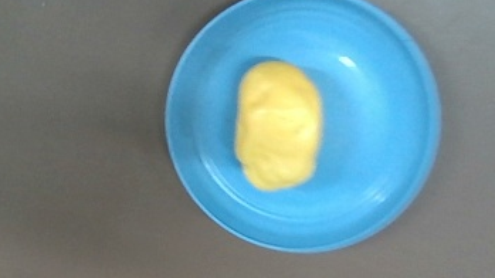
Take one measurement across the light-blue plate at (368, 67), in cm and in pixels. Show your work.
Real span ≈ 19.6 cm
Edges: (166, 119), (440, 119)
Span in the image = 440 - 166 = 274 px
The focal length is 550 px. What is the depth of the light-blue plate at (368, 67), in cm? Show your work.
Distance from the camera = focal length * real span / span in the image = 550 * 19.6 / 274 = 39.3 cm
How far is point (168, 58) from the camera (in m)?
0.415
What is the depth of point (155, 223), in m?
0.471
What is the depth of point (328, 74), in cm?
39.3
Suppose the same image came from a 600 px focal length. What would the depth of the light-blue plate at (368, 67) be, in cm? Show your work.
Distance from the camera = focal length * real span / span in the image = 600 * 19.6 / 274 = 42.9 cm
